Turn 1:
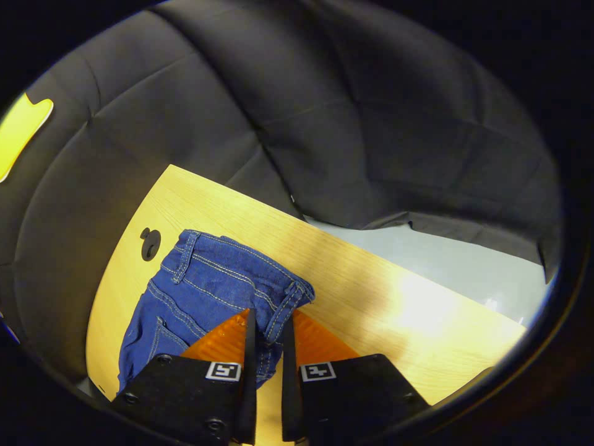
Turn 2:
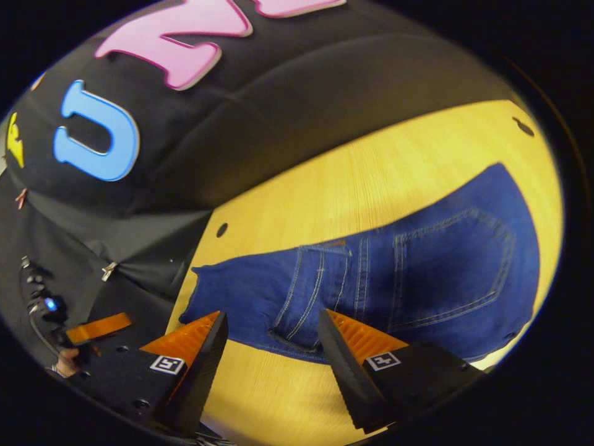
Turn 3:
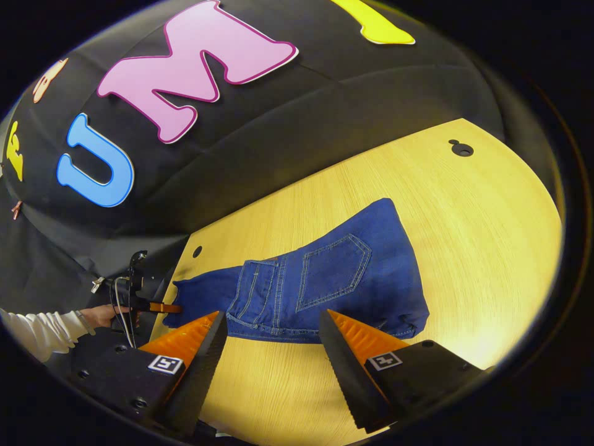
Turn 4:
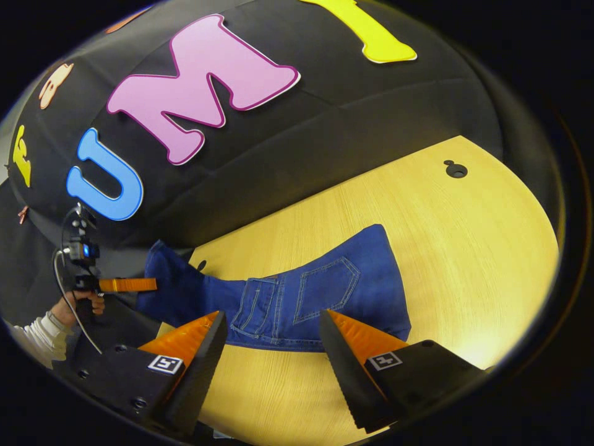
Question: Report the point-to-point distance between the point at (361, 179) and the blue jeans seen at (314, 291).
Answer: Approximately 33.9 cm.

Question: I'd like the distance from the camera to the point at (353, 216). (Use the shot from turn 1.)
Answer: Approximately 70.1 cm.

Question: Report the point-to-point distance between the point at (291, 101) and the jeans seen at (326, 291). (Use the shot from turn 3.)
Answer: Approximately 38.9 cm.

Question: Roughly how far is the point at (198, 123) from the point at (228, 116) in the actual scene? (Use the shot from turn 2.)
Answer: Approximately 6.2 cm.

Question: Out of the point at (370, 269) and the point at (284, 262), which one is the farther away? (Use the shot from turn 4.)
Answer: The point at (284, 262).

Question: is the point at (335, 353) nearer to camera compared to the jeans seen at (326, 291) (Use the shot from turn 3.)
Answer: Yes.

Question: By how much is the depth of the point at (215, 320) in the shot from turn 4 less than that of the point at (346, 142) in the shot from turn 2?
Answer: 25.4 cm.

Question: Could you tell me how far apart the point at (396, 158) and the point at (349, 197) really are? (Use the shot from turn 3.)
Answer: Approximately 15.9 cm.

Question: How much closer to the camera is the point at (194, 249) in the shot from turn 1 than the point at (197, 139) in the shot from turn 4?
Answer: 18.9 cm.

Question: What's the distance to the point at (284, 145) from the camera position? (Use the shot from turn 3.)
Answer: Approximately 41.8 cm.

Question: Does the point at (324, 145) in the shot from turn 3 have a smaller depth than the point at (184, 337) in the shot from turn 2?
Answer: No.

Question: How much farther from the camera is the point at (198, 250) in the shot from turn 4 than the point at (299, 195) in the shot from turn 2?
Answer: 31.9 cm.

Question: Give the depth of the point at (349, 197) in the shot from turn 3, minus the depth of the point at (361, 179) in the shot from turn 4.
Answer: -8.5 cm.

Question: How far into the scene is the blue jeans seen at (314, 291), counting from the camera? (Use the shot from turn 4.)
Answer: Approximately 30.2 cm.

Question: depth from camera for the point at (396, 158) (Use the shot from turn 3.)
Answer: Approximately 38.9 cm.

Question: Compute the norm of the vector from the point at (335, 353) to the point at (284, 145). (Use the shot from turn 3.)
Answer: Approximately 43.6 cm.

